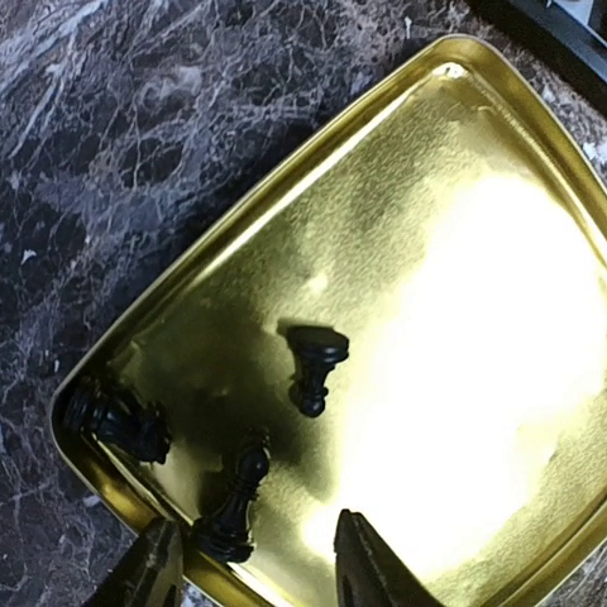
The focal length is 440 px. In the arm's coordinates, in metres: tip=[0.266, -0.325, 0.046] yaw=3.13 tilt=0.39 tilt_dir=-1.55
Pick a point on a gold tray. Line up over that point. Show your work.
Gold tray: pixel (443, 228)
Going straight down, the gripper lands at: (259, 493)
Offset right in the image ≈ 0.055 m
Offset up in the image ≈ 0.075 m
Image right, in the arm's axes = (cos(yaw), sin(yaw)) = (cos(3.13), sin(3.13)) = (-1.000, 0.012)
Image up, in the arm's axes = (-sin(yaw), cos(yaw)) = (-0.012, -1.000)
Move = offset right × image right + offset up × image up = 0.055 × (-1.000, 0.012) + 0.075 × (-0.012, -1.000) = (-0.056, -0.074) m
Goal = tip + move = (0.266, -0.325) + (-0.056, -0.074) = (0.210, -0.399) m
Distance to move = √((-0.056)² + (-0.074)²) = 0.093 m
Lined up to begin with (within 0.02 m)? 0.093 ≥ 0.02, so no
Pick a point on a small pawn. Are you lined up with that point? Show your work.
Small pawn: pixel (319, 348)
Going straight down, the gripper lands at: (259, 493)
Offset right in the image ≈ 0.017 m
Offset up in the image ≈ 0.042 m
Image right, in the arm's axes = (cos(yaw), sin(yaw)) = (cos(3.13), sin(3.13)) = (-1.000, 0.012)
Image up, in the arm's axes = (-sin(yaw), cos(yaw)) = (-0.012, -1.000)
Move = offset right × image right + offset up × image up = 0.017 × (-1.000, 0.012) + 0.042 × (-0.012, -1.000) = (-0.018, -0.042) m
Goal = tip + move = (0.266, -0.325) + (-0.018, -0.042) = (0.248, -0.367) m
Distance to move = √((-0.018)² + (-0.042)²) = 0.046 m
Lined up (within 0.02 m)? 0.046 ≥ 0.02, so no
